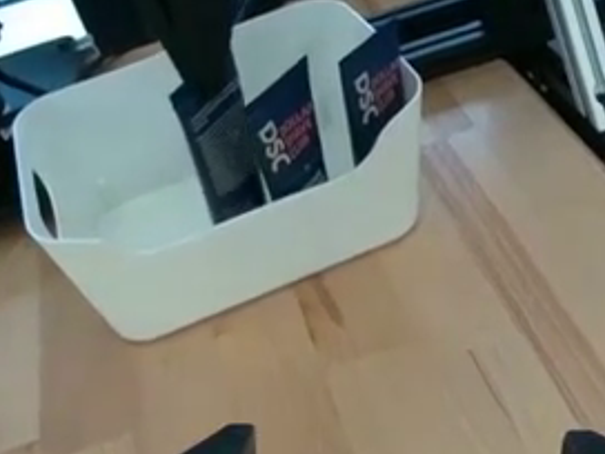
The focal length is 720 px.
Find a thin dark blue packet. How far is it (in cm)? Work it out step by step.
Location: (281, 110)
Edge pixels: (277, 81), (295, 190)
Apparent size = sqrt((295 - 277)^2 + (190 - 81)^2) = 110 px
True size ≈ 5.2 cm
Distance from the camera = focal length * true size / apparent size = 720 * 5.2 / 110 = 34.0 cm
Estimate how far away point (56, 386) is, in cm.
36.9
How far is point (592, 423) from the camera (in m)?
0.302
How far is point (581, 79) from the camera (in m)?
0.424
